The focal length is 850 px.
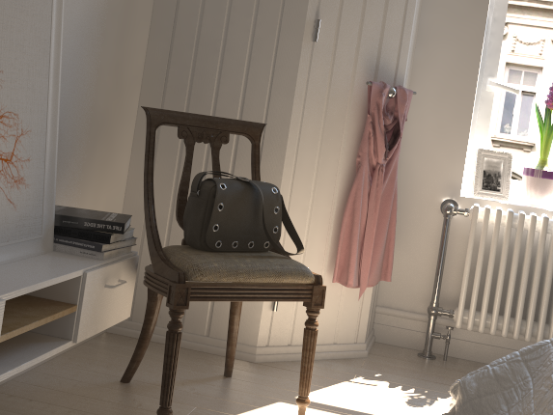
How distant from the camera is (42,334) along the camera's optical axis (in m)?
2.38

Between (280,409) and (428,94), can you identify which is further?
(428,94)

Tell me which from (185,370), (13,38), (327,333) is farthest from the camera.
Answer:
(327,333)

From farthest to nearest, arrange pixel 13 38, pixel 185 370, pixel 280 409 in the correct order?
pixel 185 370, pixel 280 409, pixel 13 38

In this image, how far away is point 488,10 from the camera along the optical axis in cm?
377

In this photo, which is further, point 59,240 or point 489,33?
point 489,33

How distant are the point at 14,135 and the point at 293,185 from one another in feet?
4.02

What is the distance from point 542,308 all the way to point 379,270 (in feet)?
2.26

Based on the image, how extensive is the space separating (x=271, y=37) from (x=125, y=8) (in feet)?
1.78

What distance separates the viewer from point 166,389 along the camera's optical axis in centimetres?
247

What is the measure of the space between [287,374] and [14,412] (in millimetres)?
1024

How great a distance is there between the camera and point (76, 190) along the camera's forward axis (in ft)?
9.68

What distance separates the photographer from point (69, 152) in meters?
2.84

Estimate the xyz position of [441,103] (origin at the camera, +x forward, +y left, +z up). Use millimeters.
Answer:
(3679, -724, 454)

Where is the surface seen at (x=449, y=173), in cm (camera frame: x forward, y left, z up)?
(370, -76, 15)

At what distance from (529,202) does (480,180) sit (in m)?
0.23

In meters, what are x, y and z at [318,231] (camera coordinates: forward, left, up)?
(3.33, -0.17, -0.09)

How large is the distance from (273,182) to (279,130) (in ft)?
0.65

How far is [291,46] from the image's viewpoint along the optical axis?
10.4 ft

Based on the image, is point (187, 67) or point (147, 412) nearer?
point (147, 412)

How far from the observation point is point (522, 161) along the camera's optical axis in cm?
386

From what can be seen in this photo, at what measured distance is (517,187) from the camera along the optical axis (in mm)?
3863

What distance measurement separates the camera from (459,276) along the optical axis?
3719 mm
